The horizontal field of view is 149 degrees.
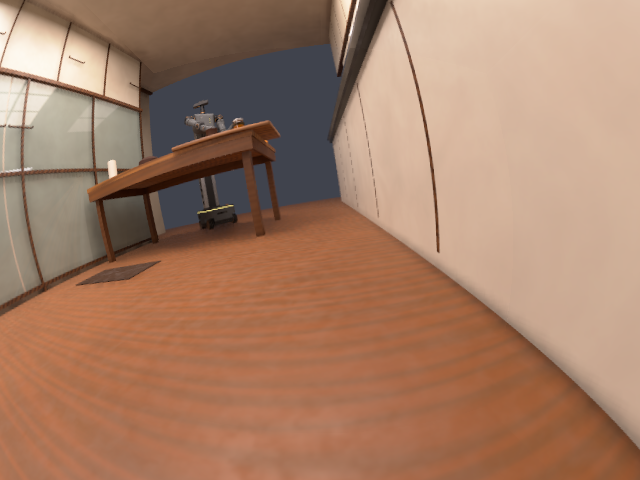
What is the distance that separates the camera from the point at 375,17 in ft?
1.98

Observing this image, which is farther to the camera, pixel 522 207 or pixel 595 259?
pixel 522 207

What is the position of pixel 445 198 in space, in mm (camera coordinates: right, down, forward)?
(321, -106, 567)

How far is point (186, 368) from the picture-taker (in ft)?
1.26

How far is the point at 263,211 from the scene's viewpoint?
4118 millimetres

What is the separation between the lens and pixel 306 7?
216.1cm

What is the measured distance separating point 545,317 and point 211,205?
3.31 metres

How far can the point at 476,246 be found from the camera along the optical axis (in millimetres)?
456

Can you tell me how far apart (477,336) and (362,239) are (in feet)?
2.74

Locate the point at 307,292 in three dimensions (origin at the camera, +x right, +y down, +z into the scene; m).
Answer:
(-0.035, 0.147, 0.677)

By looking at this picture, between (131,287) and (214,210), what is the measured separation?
6.352 feet

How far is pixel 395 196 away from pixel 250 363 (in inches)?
33.50

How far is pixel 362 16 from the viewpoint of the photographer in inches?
25.31

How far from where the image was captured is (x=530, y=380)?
216 mm

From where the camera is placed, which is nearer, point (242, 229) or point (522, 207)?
point (522, 207)

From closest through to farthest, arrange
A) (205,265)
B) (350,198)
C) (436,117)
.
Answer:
(436,117), (205,265), (350,198)

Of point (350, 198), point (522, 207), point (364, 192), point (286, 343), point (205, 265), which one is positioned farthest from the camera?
point (350, 198)

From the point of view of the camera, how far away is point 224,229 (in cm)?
251.9

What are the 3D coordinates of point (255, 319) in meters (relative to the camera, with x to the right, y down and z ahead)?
(-0.156, 0.192, 0.561)

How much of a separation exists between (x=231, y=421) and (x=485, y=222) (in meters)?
0.56

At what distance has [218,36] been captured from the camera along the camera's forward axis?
7.886 ft

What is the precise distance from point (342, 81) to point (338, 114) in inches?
25.53
